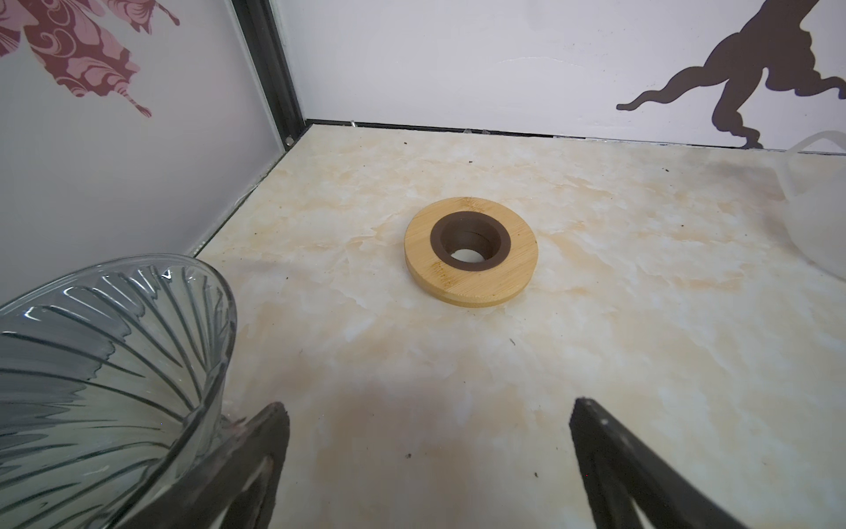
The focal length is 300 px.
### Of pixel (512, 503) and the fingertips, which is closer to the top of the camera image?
the fingertips

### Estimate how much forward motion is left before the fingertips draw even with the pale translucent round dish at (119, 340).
~42 millimetres

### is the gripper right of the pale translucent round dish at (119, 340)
yes

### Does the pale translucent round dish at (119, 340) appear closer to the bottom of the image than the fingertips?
no

